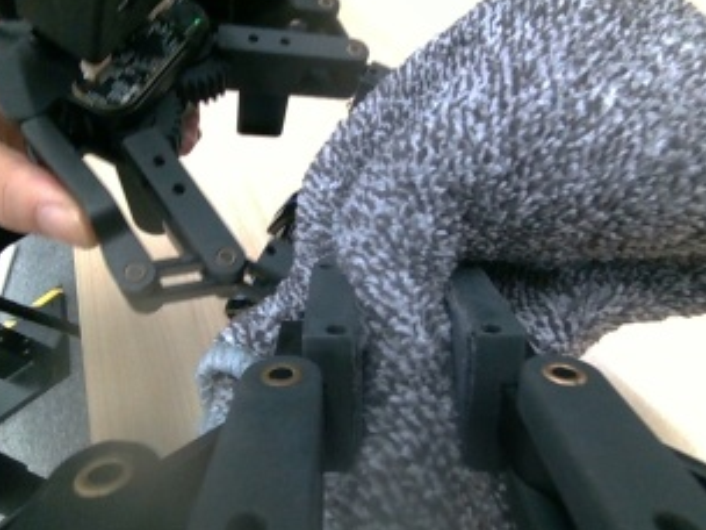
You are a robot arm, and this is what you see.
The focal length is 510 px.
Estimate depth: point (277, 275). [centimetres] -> It's roughly 13 centimetres from the lens.
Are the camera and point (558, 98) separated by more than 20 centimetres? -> No.
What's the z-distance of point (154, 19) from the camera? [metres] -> That's 0.15 metres.
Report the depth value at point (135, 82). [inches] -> Somewhere near 5 inches.
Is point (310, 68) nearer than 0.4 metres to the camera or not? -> Yes.
